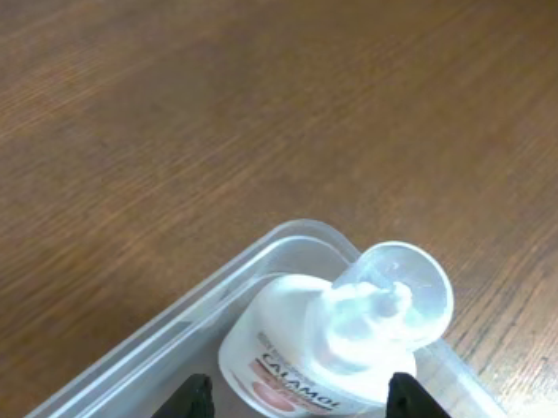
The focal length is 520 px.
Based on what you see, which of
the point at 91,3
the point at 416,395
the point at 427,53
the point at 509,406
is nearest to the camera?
the point at 416,395

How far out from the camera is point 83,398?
9.33 inches

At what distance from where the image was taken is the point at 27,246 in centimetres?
26.4

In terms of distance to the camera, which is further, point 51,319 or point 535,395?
point 535,395

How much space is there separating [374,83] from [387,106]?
2.1 cm

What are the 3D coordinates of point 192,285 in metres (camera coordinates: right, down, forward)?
(-0.045, 0.041, 0.274)

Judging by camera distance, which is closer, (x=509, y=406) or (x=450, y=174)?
(x=509, y=406)

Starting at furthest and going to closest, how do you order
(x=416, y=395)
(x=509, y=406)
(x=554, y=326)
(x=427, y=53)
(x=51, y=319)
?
(x=427, y=53)
(x=554, y=326)
(x=509, y=406)
(x=51, y=319)
(x=416, y=395)

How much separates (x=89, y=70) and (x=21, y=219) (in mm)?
103

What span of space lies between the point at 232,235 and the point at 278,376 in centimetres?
11.5

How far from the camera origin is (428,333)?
13.4cm

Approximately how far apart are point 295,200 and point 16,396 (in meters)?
0.175

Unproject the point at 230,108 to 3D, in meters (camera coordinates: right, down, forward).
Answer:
(-0.030, -0.064, 0.331)

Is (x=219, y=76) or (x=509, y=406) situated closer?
(x=509, y=406)

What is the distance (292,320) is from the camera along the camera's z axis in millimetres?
171

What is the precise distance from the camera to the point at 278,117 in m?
0.337

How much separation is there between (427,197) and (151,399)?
208 millimetres

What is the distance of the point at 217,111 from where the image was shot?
32.7 cm

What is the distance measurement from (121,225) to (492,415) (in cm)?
23.1

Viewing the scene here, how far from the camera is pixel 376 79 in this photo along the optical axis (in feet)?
1.224

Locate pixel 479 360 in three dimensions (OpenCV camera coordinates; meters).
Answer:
(0.118, 0.089, 0.295)

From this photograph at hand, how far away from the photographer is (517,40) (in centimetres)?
43.5

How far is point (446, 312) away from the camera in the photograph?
0.444 feet
